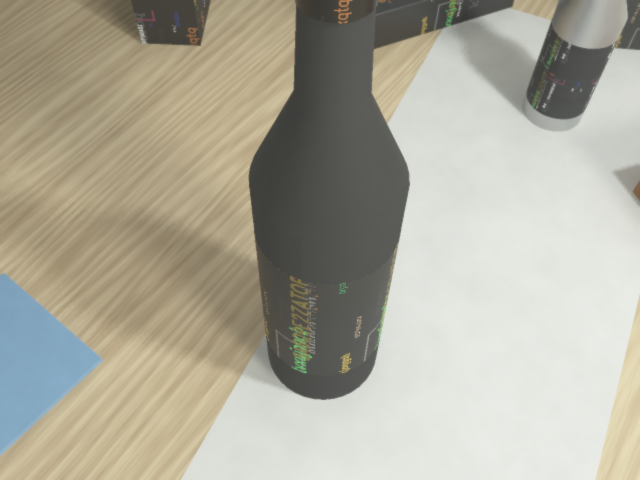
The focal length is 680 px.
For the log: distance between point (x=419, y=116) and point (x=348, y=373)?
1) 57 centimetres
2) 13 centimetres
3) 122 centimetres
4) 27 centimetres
4
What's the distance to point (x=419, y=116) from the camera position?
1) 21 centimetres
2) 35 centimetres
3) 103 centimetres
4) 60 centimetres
4
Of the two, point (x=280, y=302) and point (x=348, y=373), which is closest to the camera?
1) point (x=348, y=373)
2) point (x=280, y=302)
2
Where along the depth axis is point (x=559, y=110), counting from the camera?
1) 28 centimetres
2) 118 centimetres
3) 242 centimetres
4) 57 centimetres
4
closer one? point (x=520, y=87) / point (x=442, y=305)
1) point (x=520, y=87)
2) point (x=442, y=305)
2
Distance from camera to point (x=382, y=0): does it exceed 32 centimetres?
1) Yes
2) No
1
